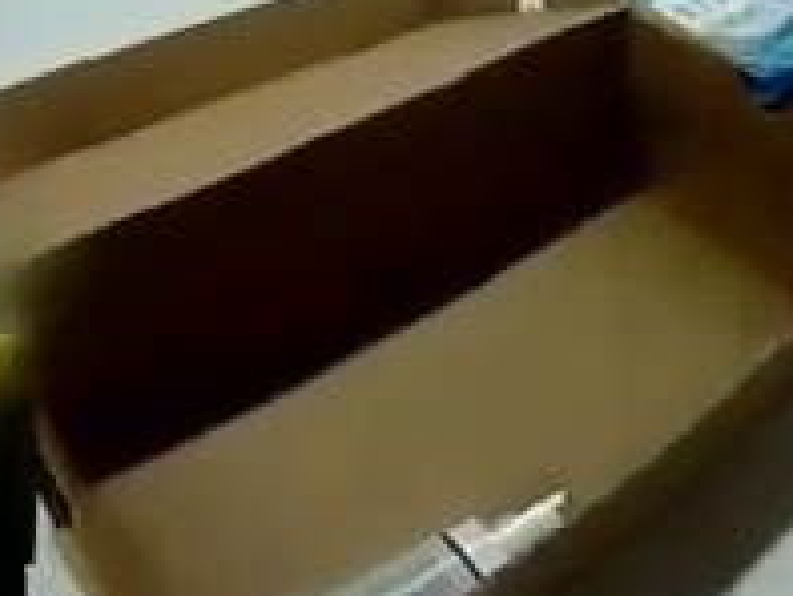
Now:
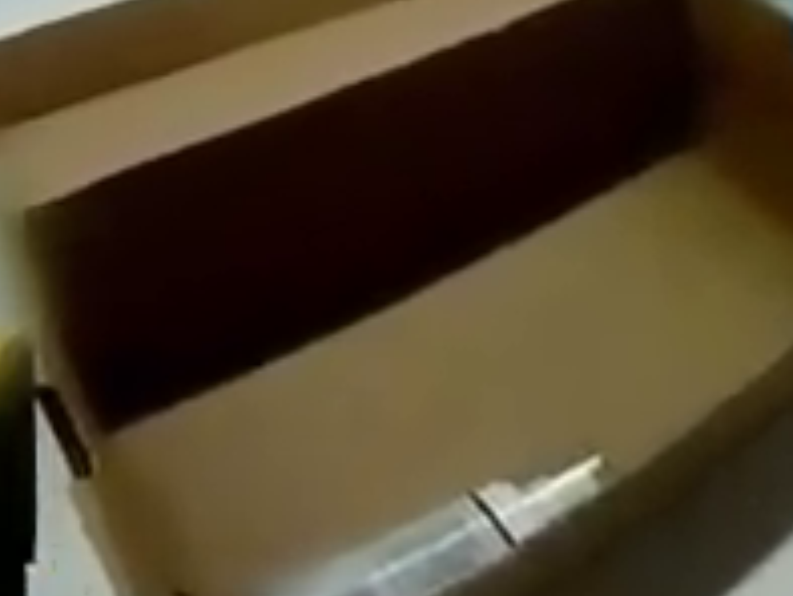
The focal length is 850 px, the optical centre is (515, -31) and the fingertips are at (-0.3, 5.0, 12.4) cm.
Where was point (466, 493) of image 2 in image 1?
[436, 532]
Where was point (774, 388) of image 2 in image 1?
[732, 417]
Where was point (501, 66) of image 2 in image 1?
[450, 120]
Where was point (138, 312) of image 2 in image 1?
[113, 369]
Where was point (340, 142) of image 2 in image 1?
[300, 198]
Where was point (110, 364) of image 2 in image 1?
[87, 421]
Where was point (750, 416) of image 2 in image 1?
[710, 445]
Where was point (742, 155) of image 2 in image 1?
[692, 196]
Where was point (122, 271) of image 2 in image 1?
[95, 330]
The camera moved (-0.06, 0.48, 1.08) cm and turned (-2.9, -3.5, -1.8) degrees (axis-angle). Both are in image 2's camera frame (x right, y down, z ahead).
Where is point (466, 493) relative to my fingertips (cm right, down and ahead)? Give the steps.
Same point in image 1: (436, 532)
Lens distortion: too large to triangulate
Estimated depth ≈ 23.6 cm
Right of the camera ≈ -1.6 cm
Down from the camera ≈ 16.9 cm
Offset = (right, down, depth) - fingertips = (-1.6, 16.9, 23.6) - (-0.3, 5.0, 12.4) = (-1.3, 11.9, 11.2) cm
Between the fingers? no
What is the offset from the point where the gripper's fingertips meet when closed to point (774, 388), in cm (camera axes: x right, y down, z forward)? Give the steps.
Same point in image 1: (732, 417)
Lens distortion: too large to triangulate
Estimated depth ≈ 22.0 cm
Right of the camera ≈ 7.6 cm
Down from the camera ≈ 12.3 cm
Offset = (right, down, depth) - fingertips = (7.6, 12.3, 22.0) - (-0.3, 5.0, 12.4) = (7.9, 7.3, 9.6) cm
Between the fingers? no
